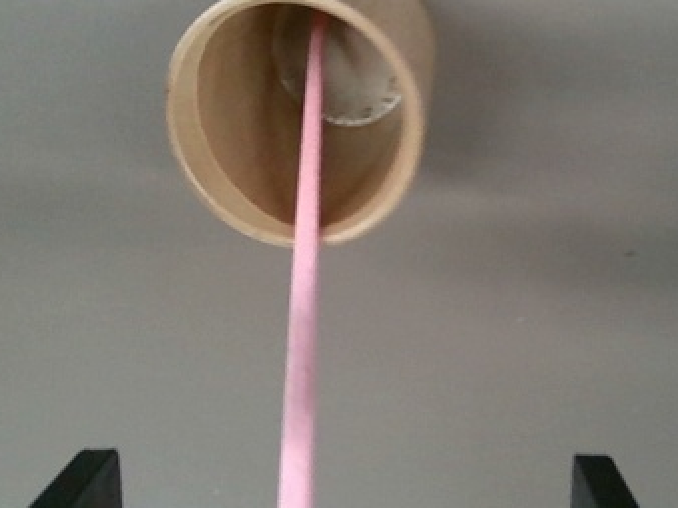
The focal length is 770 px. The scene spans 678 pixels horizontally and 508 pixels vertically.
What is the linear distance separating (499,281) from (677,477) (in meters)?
0.158

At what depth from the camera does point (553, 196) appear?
0.363 m

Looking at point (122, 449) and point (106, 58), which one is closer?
point (106, 58)

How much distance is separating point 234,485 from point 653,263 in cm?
26.9

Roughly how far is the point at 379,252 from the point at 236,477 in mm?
171

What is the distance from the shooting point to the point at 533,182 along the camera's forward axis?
36.2 cm

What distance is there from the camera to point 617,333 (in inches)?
15.37

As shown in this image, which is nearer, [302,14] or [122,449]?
[302,14]

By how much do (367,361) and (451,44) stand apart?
175 millimetres

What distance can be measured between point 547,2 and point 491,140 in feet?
0.222

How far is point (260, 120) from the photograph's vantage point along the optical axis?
306 millimetres

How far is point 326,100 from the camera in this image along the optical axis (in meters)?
0.347

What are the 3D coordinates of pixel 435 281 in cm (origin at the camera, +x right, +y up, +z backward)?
(5.0, -1.4, -39.2)

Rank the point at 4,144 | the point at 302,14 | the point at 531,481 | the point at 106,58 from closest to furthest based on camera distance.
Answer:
the point at 302,14, the point at 106,58, the point at 4,144, the point at 531,481

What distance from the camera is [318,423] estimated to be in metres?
0.441

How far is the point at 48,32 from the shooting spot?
365 mm

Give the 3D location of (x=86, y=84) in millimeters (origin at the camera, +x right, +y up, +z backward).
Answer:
(-120, 81, -373)

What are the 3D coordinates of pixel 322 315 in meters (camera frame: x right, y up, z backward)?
(-0.008, -0.032, -0.410)

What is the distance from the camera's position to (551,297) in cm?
38.7

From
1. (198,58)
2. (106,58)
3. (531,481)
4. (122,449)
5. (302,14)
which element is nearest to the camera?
(198,58)

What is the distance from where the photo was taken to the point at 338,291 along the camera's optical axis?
40.3cm

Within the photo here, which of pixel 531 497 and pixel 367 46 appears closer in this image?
pixel 367 46

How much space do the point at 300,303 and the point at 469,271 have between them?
171 millimetres
